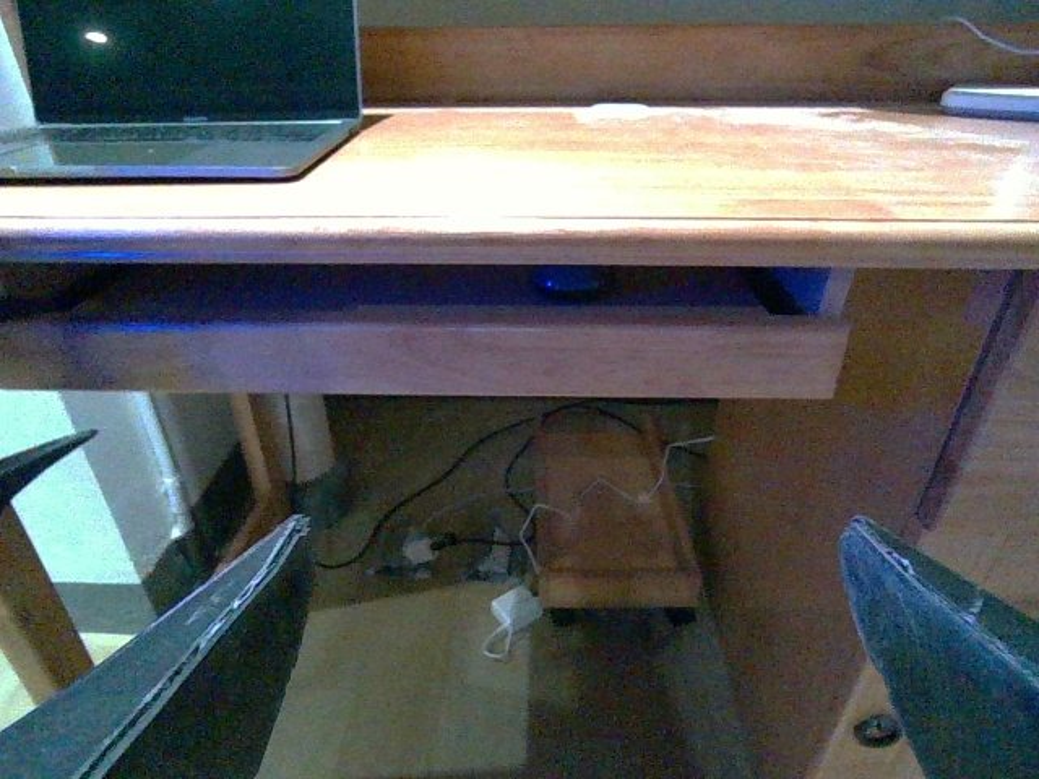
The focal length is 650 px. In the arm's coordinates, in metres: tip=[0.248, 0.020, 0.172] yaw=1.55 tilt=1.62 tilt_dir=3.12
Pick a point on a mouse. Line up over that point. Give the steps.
Mouse: pixel (572, 281)
Spot straight below the gripper: (570, 676)
Error right in the picture ≈ 0.021 m
Error up in the picture ≈ 0.303 m
Picture right, in the arm's axes = (cos(yaw), sin(yaw)) = (cos(1.55), sin(1.55)) = (0.021, 1.000)
Picture up, in the arm's axes = (-sin(yaw), cos(yaw)) = (-1.000, 0.021)
Move = error right × picture right + error up × picture up = 0.021 × (0.021, 1.000) + 0.303 × (-1.000, 0.021) = (-0.303, 0.027) m
Target = tip + move = (0.248, 0.020) + (-0.303, 0.027) = (-0.055, 0.047) m
Length of the move = √((-0.303)² + 0.027²) = 0.304 m
Lined up before moving (within 0.02 m)? 0.304 ≥ 0.02, so no
